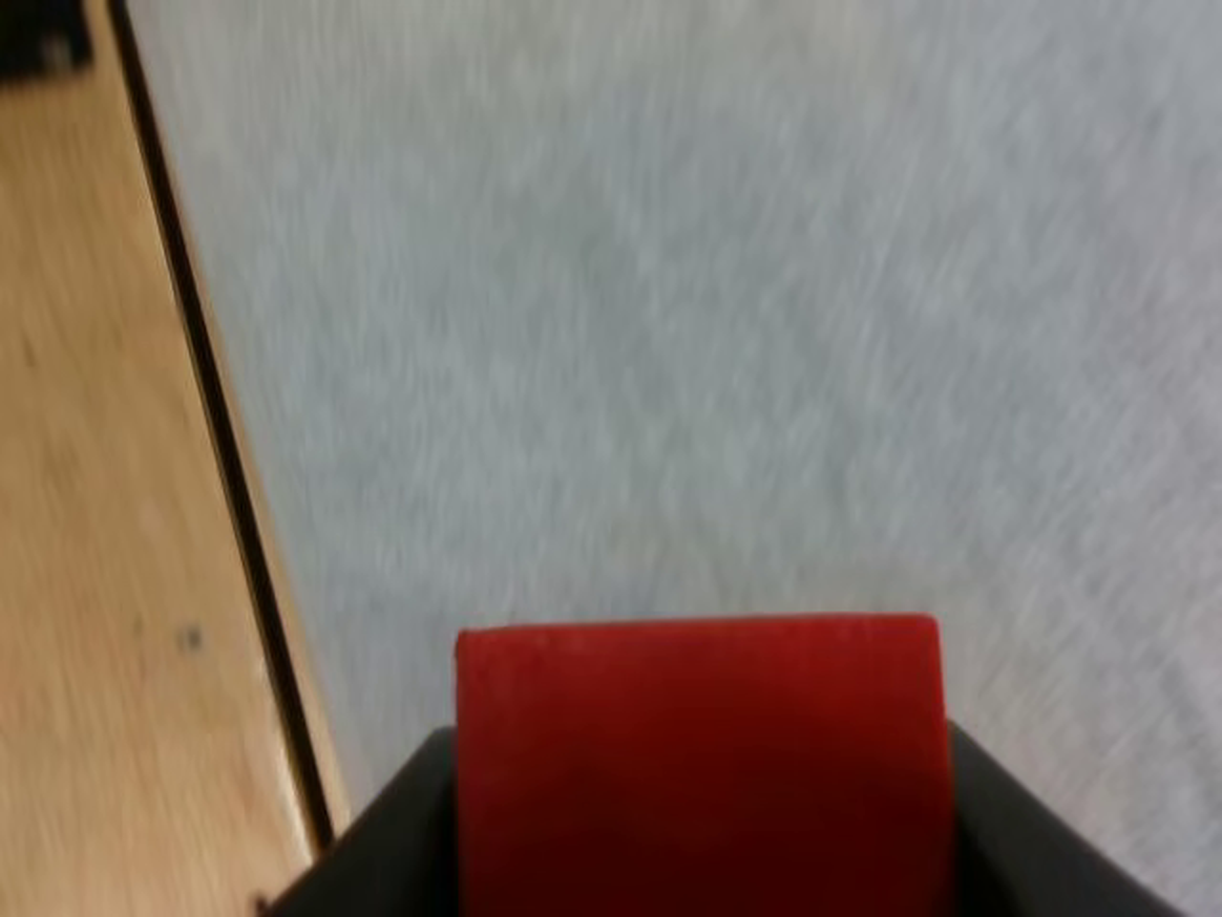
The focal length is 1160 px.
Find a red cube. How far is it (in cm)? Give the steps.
Location: (697, 744)
Edge pixels: (455, 765), (949, 765)
Size in pixels = 949 - 455 = 494 px
True size ~ 3.8 cm
Depth = focal length * true size / size in pixels = 1160 * 3.8 / 494 = 8.9 cm
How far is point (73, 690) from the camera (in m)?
0.30
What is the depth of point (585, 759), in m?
0.09
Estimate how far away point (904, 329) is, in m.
0.34
